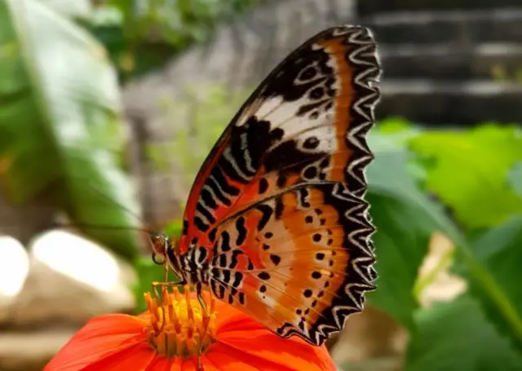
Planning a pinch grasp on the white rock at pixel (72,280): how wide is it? I'd estimate 0.050 m.
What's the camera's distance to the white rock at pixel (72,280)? 0.472 m from the camera.
